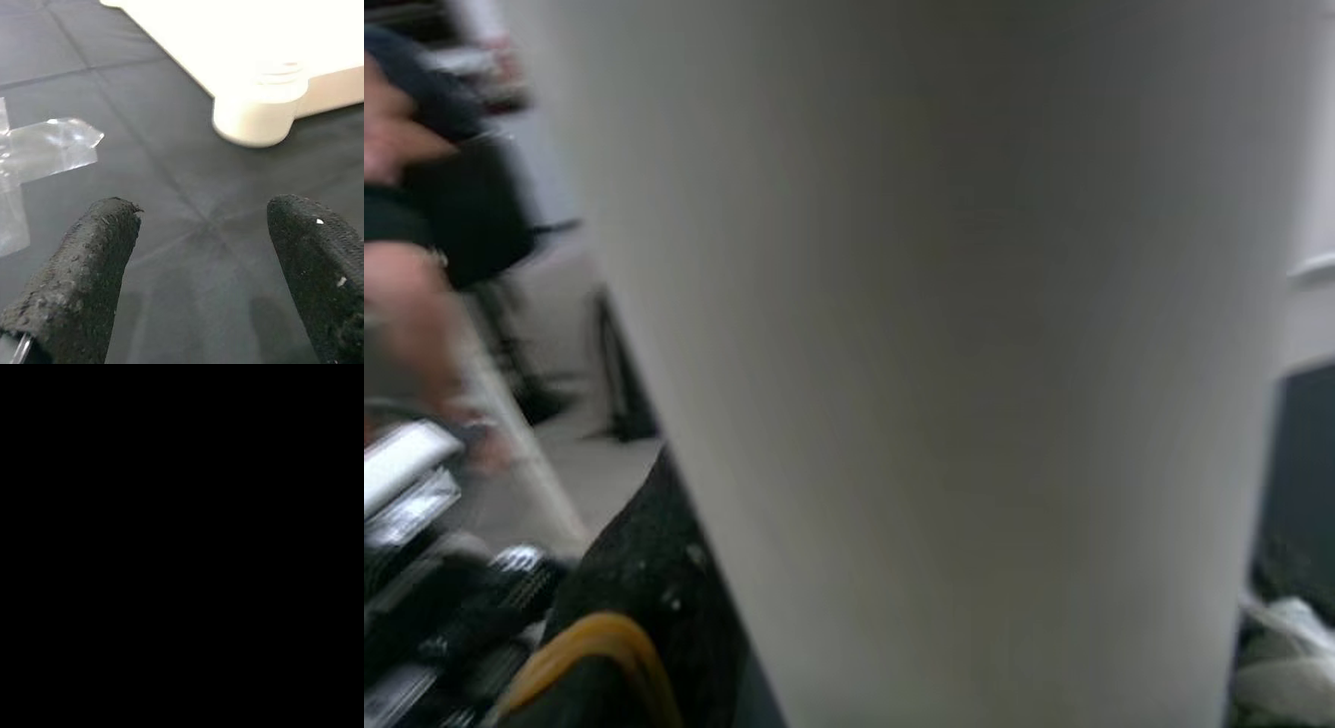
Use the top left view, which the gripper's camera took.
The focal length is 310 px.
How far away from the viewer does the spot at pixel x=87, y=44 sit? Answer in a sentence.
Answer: Measured from the camera, the spot at pixel x=87, y=44 is 31.2 cm away.
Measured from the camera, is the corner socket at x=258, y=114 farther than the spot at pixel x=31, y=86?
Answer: no
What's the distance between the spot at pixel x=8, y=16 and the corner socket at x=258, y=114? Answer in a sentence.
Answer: A straight line from the spot at pixel x=8, y=16 to the corner socket at x=258, y=114 would be 34.9 cm long.
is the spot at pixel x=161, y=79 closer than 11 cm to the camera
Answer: no
